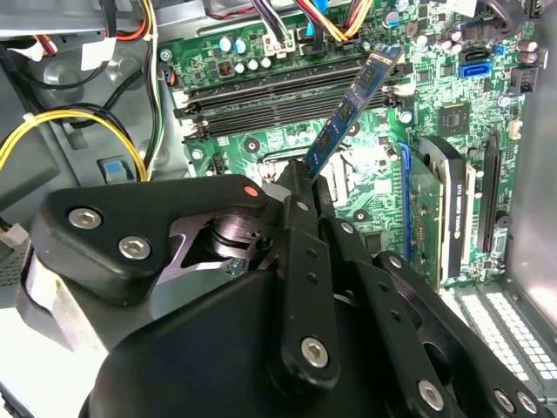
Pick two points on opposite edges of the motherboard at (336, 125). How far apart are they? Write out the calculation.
Actual span ~ 25.4 cm
Endpoints: (172, 93), (516, 160)
Span in pixels = sqrt((516 - 172)**2 + (160 - 93)**2) = 350 px
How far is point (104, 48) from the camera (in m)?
0.170
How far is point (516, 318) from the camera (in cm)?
27.5
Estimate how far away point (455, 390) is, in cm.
8.8
